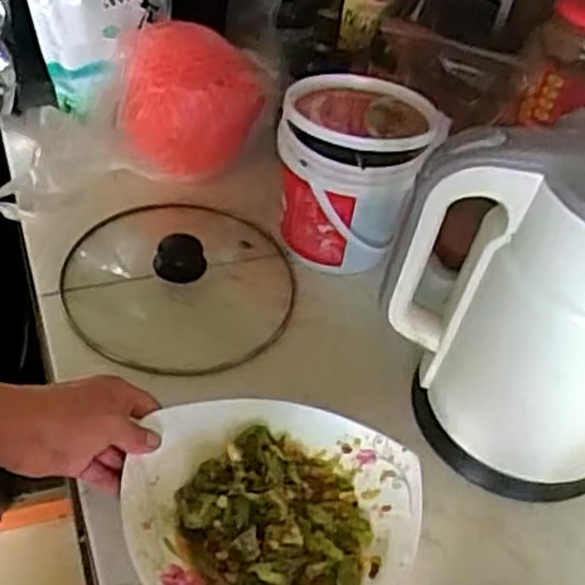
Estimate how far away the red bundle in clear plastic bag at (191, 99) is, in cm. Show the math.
Endpoints: (189, 21), (189, 178)
Actual size ~ 14.5 cm
Apparent size = 178 - 21 = 157 px
Focal length ~ 790 px
Depth = focal length * actual size / apparent size = 790 * 14.5 / 157 = 73.0 cm
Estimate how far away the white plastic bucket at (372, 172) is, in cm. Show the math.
Endpoints: (352, 73), (352, 274)
Actual size ~ 17.4 cm
Apparent size = 274 - 73 = 201 px
Depth = focal length * actual size / apparent size = 790 * 17.4 / 201 = 68.4 cm
